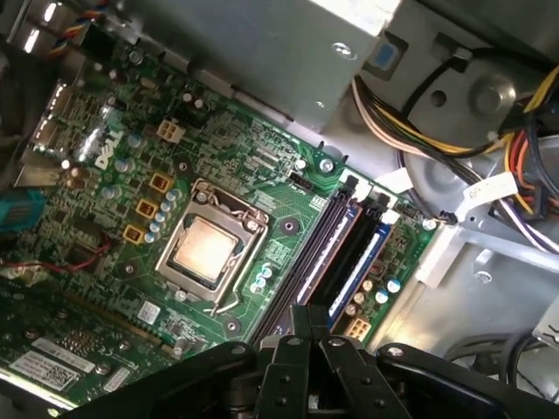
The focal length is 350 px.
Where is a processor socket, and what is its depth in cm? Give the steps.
Pixel: (208, 249)
Endpoints: (187, 291), (236, 198)
Size in pixels = sqrt((236 - 187)^2 + (291 - 198)^2) = 105 px
True size ≈ 6.7 cm
Distance = focal length * true size / size in pixels = 350 * 6.7 / 105 = 22.3 cm
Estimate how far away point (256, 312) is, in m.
0.221
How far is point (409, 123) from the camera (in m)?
0.207
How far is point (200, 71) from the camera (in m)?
0.212
